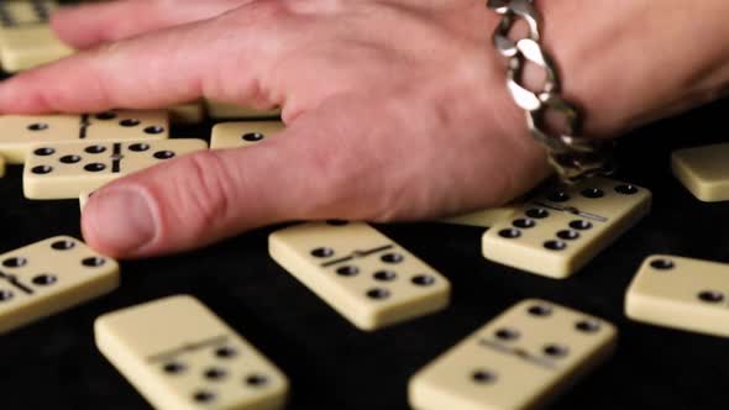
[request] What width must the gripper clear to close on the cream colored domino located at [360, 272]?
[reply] 20 millimetres
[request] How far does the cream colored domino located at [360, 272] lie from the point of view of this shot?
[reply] 357 millimetres
